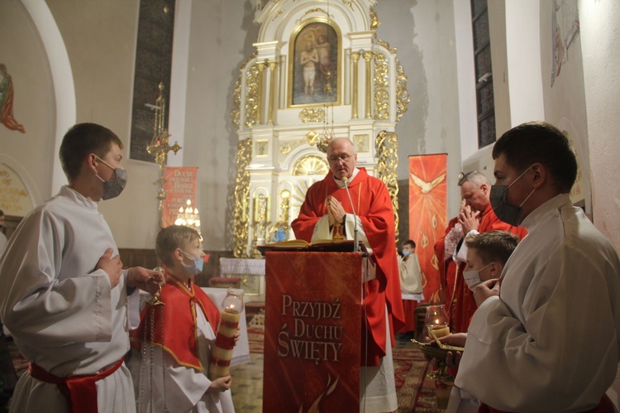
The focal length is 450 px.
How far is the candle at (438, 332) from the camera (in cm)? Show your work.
Opposite edges: (430, 330), (449, 330)
True size ~ 9.4 cm
Size in pixels = 449 - 430 = 19 px
Depth = focal length * true size / size in pixels = 450 * 9.4 / 19 = 222.6 cm
